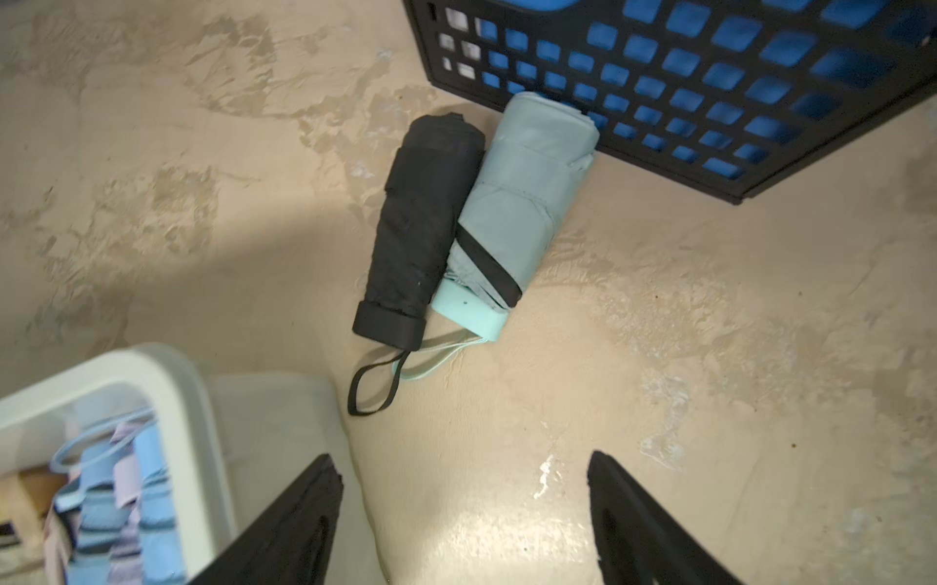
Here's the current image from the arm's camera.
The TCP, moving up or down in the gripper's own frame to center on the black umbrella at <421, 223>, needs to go 0.024 metres up.
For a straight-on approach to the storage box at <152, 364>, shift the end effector 0.121 metres to the left and 0.007 metres up.
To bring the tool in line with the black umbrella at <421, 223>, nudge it left.
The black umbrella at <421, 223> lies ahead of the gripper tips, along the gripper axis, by 0.163 metres.
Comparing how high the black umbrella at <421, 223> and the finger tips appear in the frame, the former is higher.
